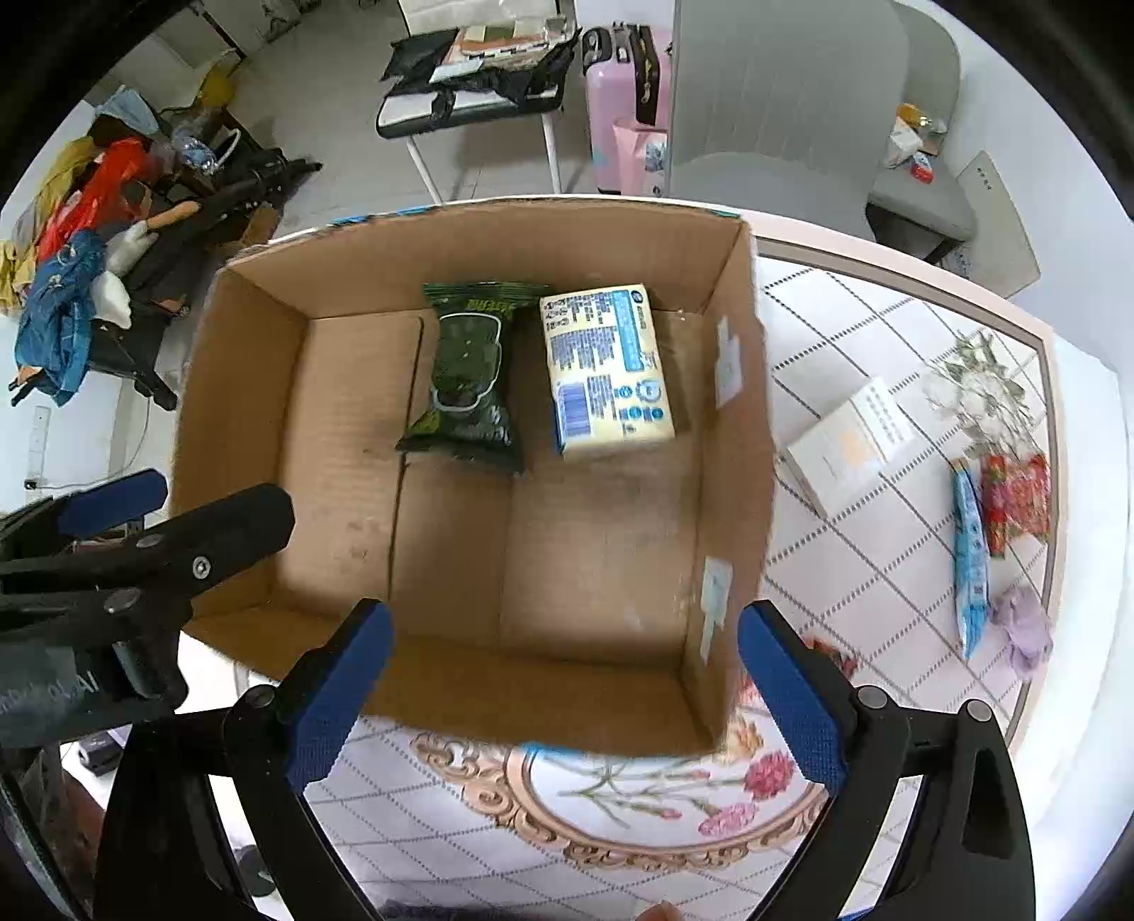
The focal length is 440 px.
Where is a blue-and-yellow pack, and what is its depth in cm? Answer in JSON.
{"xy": [610, 368], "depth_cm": 22.4}
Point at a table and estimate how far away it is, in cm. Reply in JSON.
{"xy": [851, 567], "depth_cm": 25.2}
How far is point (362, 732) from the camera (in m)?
0.283
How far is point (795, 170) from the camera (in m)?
0.544
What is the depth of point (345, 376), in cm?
29.4
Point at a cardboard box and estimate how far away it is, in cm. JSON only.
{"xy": [234, 396], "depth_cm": 24.4}
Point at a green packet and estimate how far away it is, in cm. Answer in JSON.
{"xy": [468, 375], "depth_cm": 23.7}
